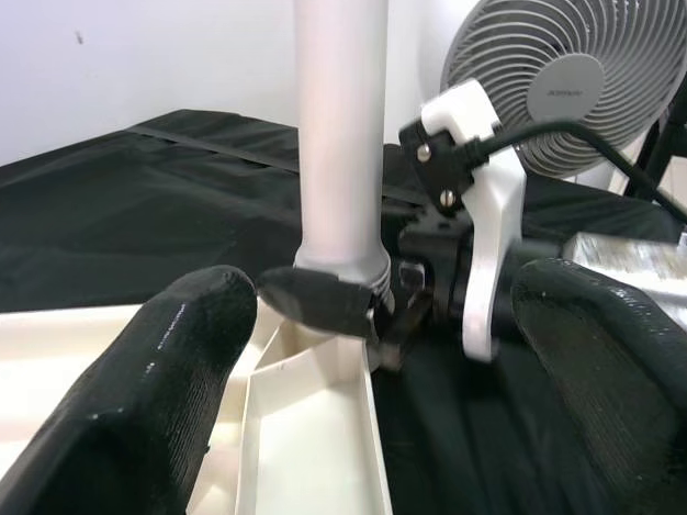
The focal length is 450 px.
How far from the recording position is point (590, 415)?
0.075m

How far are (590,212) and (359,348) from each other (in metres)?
0.308

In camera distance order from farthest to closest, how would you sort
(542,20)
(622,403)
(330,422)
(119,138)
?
1. (119,138)
2. (542,20)
3. (330,422)
4. (622,403)

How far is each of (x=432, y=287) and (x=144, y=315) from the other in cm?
17.5

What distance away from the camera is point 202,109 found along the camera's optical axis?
696 millimetres

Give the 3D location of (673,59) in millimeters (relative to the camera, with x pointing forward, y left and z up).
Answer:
(418, -317, 190)

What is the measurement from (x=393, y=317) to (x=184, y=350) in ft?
0.563

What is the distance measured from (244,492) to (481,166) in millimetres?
169

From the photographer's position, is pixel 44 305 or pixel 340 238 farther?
pixel 44 305

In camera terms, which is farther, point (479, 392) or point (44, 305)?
point (44, 305)

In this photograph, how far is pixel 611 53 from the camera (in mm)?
447

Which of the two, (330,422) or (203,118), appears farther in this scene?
(203,118)

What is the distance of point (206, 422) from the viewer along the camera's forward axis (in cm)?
7.6

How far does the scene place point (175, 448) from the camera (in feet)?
0.212

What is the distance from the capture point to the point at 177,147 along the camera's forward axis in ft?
1.769

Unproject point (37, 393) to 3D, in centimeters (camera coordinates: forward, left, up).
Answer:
(23.1, 16.0, -7.1)

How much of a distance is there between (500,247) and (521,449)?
9.3 centimetres

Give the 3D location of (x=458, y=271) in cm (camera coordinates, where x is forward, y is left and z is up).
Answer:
(21.6, -5.6, -0.7)

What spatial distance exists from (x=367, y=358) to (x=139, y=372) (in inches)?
6.65

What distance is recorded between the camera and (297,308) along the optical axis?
0.759 ft

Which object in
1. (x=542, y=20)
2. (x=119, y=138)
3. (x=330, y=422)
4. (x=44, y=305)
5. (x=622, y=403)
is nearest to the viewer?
(x=622, y=403)

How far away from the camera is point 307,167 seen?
0.228m

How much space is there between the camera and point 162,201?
16.87 inches
